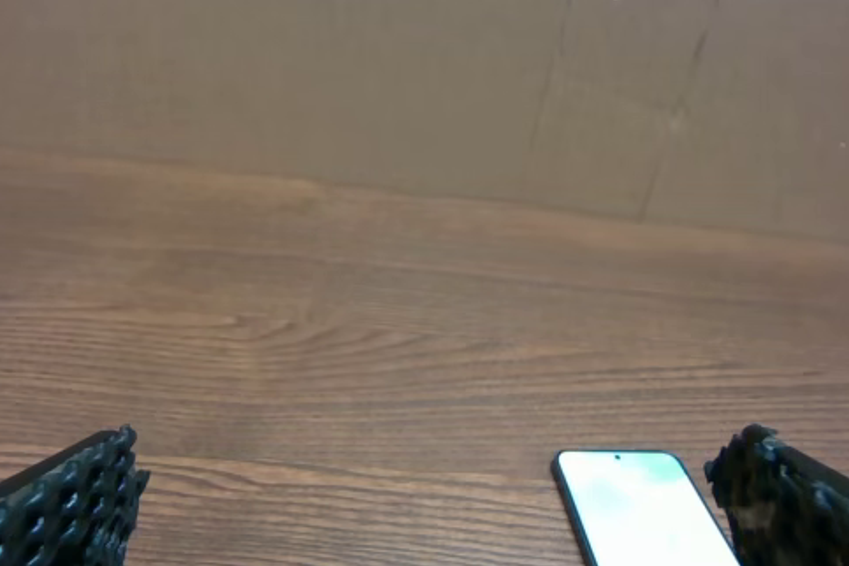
How far are the tips of the gripper jaws from the phone?

24.5 centimetres.

